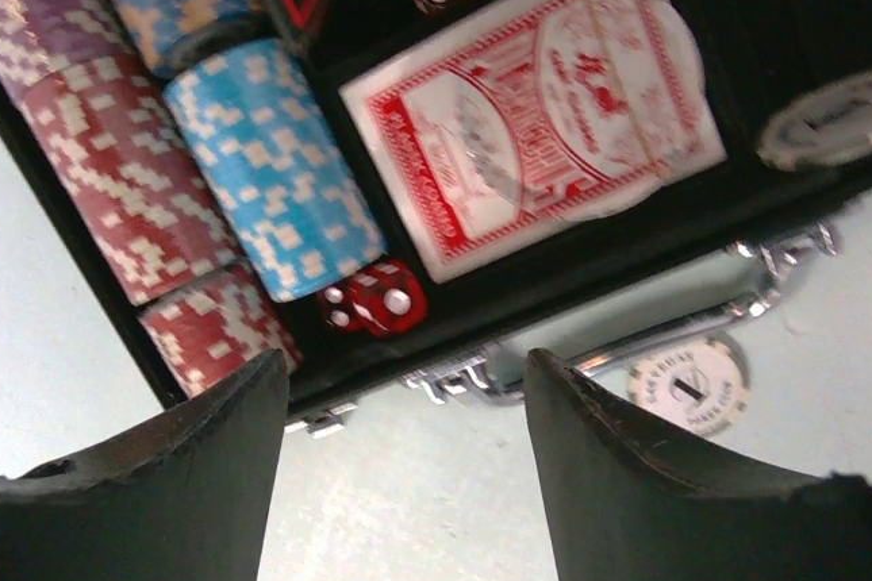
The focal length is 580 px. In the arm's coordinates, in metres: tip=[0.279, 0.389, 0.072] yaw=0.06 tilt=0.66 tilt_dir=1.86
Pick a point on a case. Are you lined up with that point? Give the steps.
Case: pixel (796, 27)
Going straight down, the gripper lands at: (418, 334)
Offset right in the image: about 0.104 m
Offset up in the image: about 0.085 m
Image right, in the arm's axes = (cos(yaw), sin(yaw)) = (cos(0.06), sin(0.06)) = (0.998, 0.060)
Image up, in the arm's axes = (-sin(yaw), cos(yaw)) = (-0.060, 0.998)
Move = offset right * image right + offset up * image up = 0.104 * (0.998, 0.060) + 0.085 * (-0.060, 0.998) = (0.099, 0.091) m
Target = tip + move = (0.279, 0.389) + (0.099, 0.091) = (0.378, 0.480) m
Length of the move = sqrt(0.099^2 + 0.091^2) = 0.134 m
Lined up (within 0.02 m)? 0.134 >= 0.02, so no
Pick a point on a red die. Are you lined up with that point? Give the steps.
Red die: pixel (383, 288)
Going straight down, the gripper lands at: (418, 334)
Offset right in the image: about -0.011 m
Offset up in the image: about 0.012 m
Image right, in the arm's axes = (cos(yaw), sin(yaw)) = (cos(0.06), sin(0.06)) = (0.998, 0.060)
Image up, in the arm's axes = (-sin(yaw), cos(yaw)) = (-0.060, 0.998)
Move = offset right * image right + offset up * image up = -0.011 * (0.998, 0.060) + 0.012 * (-0.060, 0.998) = (-0.012, 0.011) m
Target = tip + move = (0.279, 0.389) + (-0.012, 0.011) = (0.267, 0.400) m
Length of the move = sqrt((-0.012)^2 + 0.011^2) = 0.016 m
Lined up (within 0.02 m)? 0.016 < 0.02, so yes
